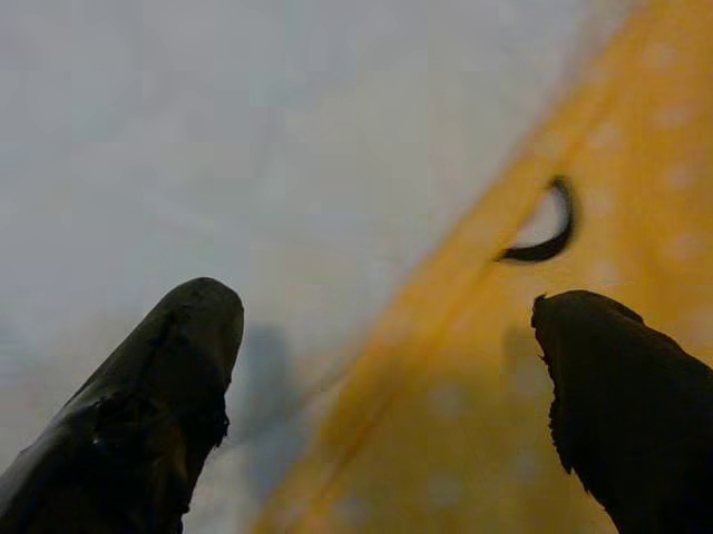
Quick check: how far is the yellow hem at column 447, row 444 from the point at column 593, row 319? Roughly is fine. Tell me briefly.
They're about 7 cm apart.

What depth would a depth sensor at the camera report for the yellow hem at column 447, row 444? Roughly is fine. Tell me briefly.
14 cm, roughly.

From the camera, how far is the point at column 354, row 100? Roughly is fine. Tell me briefly.
Looks like 17 cm.

How far does the camera sit from the point at column 398, row 152? Roughly is fine. Tell me briefly.
Roughly 17 cm from the viewpoint.

